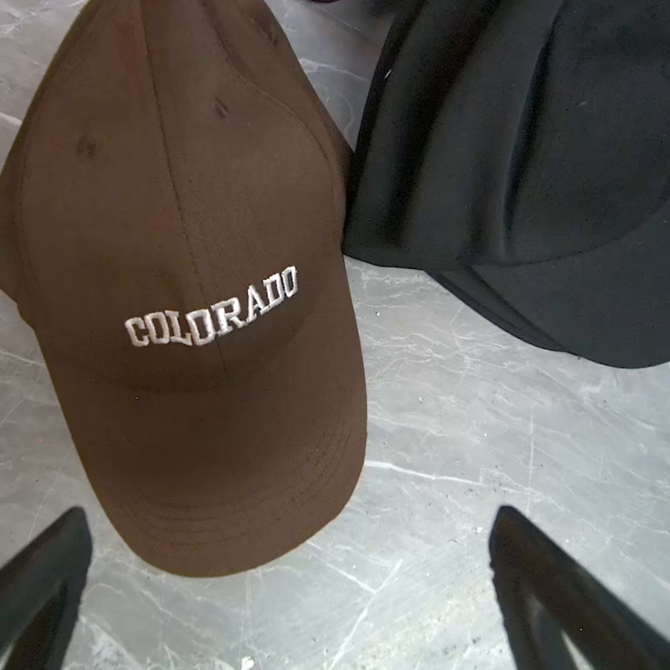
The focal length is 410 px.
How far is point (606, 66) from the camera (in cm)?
16.5
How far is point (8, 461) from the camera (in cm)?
22.0
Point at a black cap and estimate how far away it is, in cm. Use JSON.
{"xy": [545, 190], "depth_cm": 19.3}
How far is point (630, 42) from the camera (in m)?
0.162
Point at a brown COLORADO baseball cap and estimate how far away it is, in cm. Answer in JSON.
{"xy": [158, 246], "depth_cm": 14.4}
